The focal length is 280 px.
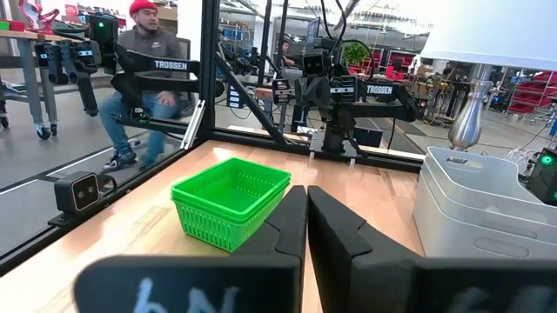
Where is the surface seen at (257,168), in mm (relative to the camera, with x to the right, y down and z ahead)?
(-34, 21, 470)

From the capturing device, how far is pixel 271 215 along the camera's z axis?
80 millimetres

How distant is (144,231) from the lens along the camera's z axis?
386 millimetres

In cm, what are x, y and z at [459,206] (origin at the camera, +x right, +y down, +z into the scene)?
(22.7, 6.3, 34.9)

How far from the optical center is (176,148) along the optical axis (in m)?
0.717

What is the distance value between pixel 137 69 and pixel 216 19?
0.277 m

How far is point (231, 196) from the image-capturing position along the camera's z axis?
0.482 meters

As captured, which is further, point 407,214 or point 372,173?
point 372,173

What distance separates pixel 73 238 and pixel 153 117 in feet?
1.839

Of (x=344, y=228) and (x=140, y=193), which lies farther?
(x=140, y=193)

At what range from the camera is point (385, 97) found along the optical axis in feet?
2.515

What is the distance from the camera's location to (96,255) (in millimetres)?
332

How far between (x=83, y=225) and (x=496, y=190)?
0.658 meters

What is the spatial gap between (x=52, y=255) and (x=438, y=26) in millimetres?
727

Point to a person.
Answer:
[151, 43]

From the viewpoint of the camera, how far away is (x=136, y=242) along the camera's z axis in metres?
0.362

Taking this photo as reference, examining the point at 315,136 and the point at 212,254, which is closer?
the point at 212,254

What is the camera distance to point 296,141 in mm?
822
